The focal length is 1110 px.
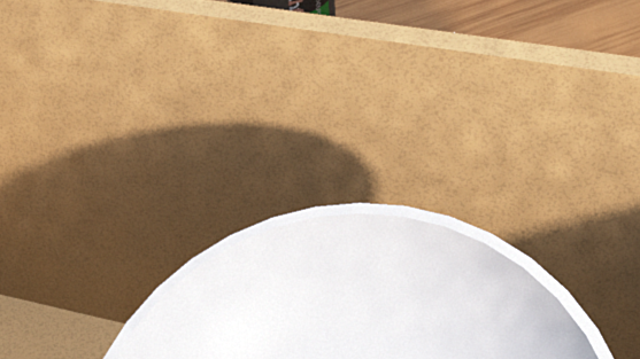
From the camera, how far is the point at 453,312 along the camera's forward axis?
0.984ft

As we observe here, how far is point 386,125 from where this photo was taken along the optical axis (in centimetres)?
36.6

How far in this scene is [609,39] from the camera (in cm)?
64.1

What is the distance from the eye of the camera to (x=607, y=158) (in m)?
0.346

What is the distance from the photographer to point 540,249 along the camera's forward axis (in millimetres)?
379

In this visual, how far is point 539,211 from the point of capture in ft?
1.208

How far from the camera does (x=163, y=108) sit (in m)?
0.395
